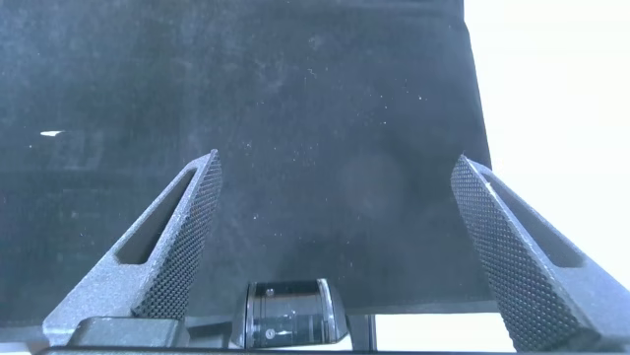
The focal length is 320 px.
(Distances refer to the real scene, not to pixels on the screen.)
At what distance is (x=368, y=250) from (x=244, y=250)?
13.0 centimetres

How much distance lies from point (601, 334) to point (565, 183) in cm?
39.6

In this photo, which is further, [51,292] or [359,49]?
[359,49]

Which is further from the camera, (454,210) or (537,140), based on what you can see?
(537,140)

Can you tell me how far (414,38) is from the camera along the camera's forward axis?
0.400m

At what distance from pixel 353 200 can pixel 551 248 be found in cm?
26.3

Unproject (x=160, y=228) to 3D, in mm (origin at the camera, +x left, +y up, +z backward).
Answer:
(44, -14, -93)

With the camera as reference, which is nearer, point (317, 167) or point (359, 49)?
point (317, 167)

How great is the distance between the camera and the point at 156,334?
65 millimetres

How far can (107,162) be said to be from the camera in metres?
0.340

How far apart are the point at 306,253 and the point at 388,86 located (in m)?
0.219

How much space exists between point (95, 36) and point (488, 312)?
54.0cm

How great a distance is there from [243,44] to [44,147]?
0.244 metres

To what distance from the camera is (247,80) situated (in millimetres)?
373

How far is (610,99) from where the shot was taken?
0.409 meters

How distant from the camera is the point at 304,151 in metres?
0.360

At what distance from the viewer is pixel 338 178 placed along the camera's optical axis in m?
0.355

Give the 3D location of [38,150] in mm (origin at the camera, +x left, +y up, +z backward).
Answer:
(291, 32, -336)

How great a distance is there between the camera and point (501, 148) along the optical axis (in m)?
0.380

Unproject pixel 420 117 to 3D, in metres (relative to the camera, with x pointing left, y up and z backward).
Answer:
(-0.128, 0.075, -0.378)

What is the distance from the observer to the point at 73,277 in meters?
0.313
